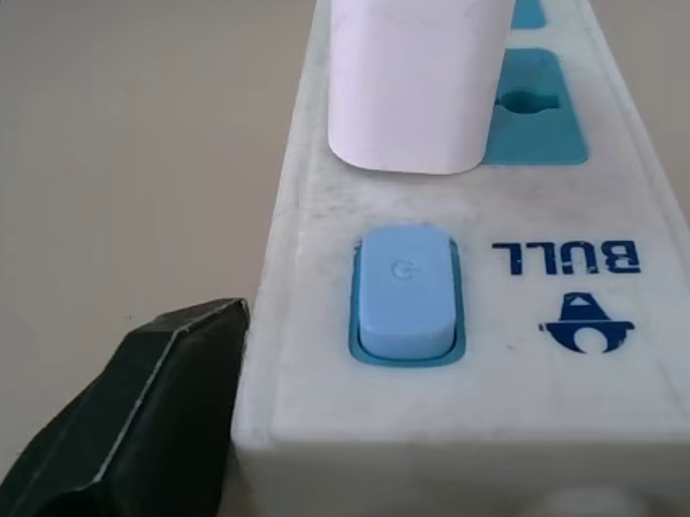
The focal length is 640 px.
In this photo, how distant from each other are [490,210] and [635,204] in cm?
1.9

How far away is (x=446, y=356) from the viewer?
2.83 inches

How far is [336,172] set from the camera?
9.2cm

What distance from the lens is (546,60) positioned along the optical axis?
0.106 m

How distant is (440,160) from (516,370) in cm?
3.2

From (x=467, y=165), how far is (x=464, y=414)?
38mm

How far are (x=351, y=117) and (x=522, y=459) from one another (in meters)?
0.048

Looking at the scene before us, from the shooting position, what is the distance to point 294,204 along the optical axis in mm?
89

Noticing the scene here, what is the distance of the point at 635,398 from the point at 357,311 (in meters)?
0.032

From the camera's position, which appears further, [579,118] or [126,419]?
[579,118]

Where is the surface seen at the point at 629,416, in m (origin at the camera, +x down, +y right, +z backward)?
(0.017, 0.030, -0.065)

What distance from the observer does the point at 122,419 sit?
0.212 ft

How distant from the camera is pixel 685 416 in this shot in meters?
0.063

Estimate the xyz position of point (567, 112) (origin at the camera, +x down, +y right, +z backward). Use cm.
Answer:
(-2.3, 3.5, -9.7)

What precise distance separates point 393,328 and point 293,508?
0.075 feet

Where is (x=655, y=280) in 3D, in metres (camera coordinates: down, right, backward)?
(0.003, 0.038, -0.075)

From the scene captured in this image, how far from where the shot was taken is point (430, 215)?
3.40 inches

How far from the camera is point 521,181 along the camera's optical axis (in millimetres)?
88

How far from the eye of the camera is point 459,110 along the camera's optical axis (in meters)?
0.083
